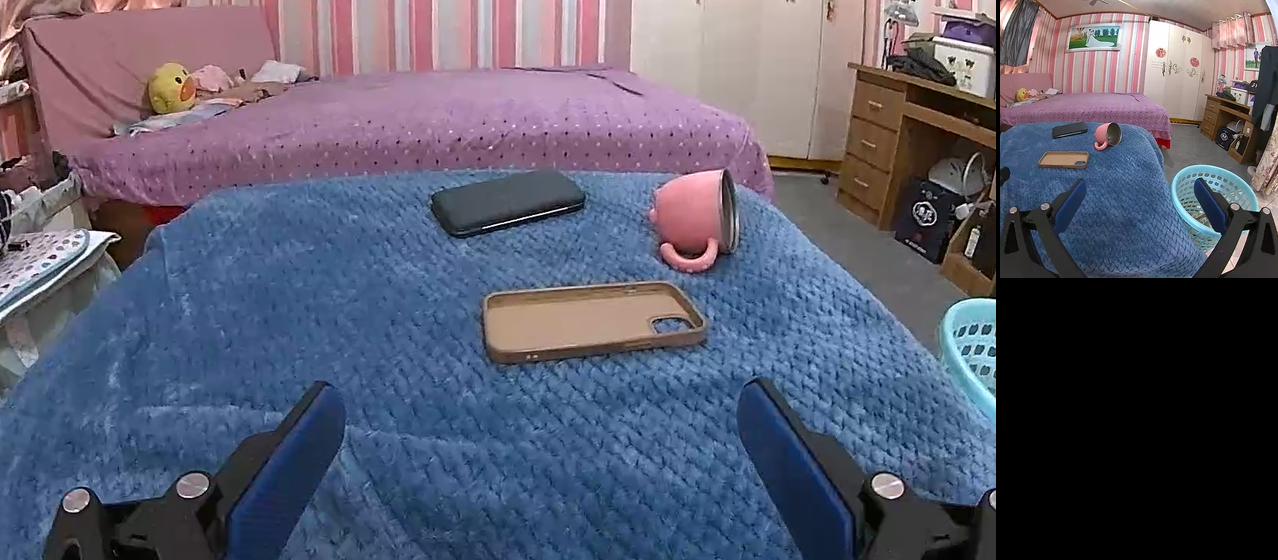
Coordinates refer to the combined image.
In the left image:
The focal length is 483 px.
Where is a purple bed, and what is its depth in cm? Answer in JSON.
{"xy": [422, 130], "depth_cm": 108.7}
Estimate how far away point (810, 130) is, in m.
2.517
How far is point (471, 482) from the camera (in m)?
0.202
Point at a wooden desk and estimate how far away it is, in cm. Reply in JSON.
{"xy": [920, 144], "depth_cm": 162.9}
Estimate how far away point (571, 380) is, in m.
0.274
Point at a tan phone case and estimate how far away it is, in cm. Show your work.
Location: (593, 319)
Edges: (481, 330), (698, 310)
Apparent span = √((698 - 481)² + (330 - 310)²) = 218 px
True span ≈ 15.3 cm
Distance from the camera = focal length × true span / apparent span = 483 × 15.3 / 218 = 33.9 cm
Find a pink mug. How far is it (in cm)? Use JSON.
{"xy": [694, 218], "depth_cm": 39.9}
